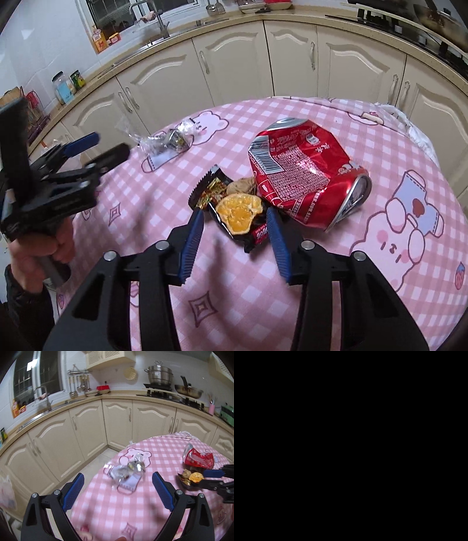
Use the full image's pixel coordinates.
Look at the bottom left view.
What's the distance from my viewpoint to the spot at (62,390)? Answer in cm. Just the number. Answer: 98.3
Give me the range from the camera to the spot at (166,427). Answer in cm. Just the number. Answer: 68.8
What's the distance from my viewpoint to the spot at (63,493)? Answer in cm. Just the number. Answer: 6.8
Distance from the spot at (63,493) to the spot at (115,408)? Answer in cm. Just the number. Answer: 96.9
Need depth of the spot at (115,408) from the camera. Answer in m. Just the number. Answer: 0.909
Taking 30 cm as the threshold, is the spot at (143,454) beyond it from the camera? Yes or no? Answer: no
